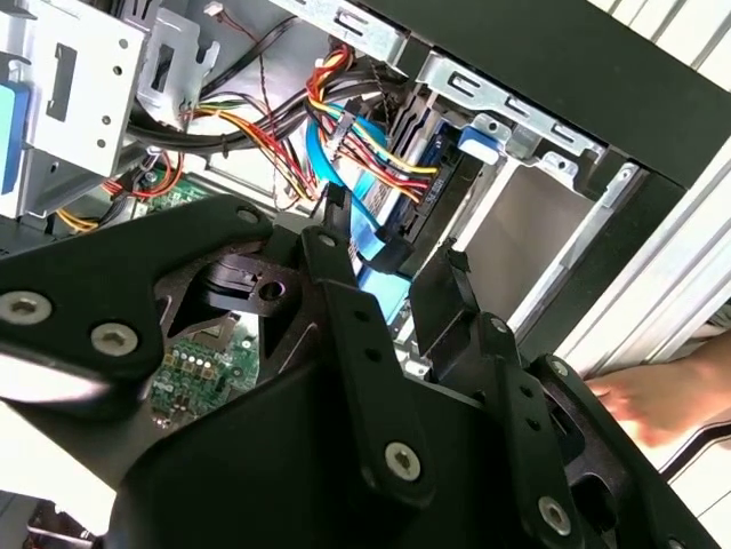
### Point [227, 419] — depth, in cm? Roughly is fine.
~7 cm.

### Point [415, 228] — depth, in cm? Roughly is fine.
~22 cm.

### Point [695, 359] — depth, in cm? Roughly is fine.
~45 cm.

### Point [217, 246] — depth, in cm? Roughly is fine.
~9 cm.

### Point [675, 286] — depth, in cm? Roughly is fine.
~42 cm.

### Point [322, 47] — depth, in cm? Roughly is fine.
~31 cm.

